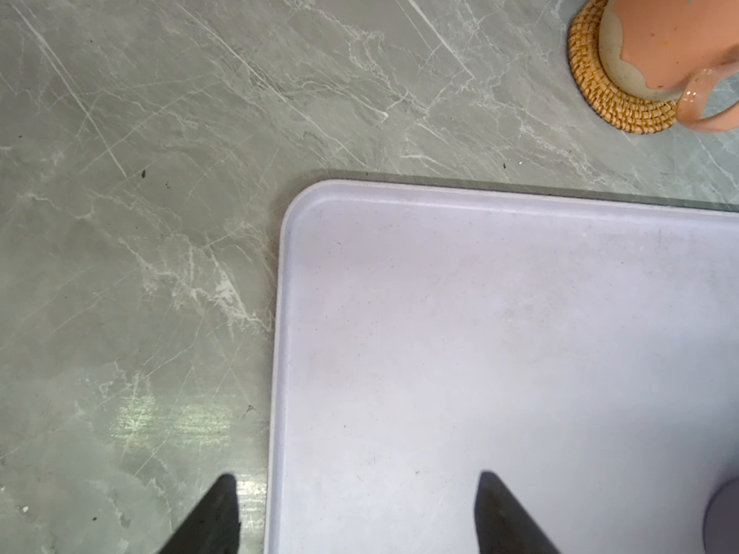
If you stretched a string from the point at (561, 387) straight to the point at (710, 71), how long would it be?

Straight line: 8.0 inches.

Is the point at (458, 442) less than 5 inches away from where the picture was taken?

No.

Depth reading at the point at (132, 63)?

Around 9.9 inches.

